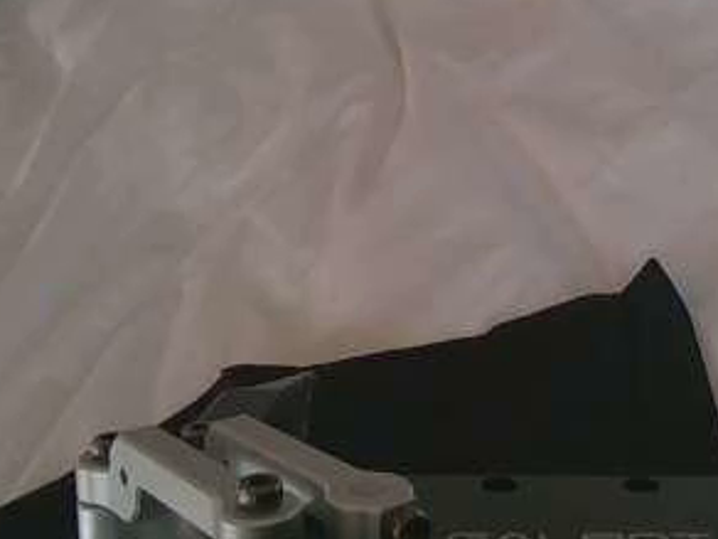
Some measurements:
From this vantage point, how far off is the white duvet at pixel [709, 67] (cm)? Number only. 40.5
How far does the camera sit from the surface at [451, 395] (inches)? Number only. 13.6
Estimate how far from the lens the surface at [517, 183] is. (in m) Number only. 0.403
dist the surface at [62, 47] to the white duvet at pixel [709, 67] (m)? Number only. 0.728
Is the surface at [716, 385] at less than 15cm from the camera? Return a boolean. false
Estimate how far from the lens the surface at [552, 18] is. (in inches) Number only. 20.1
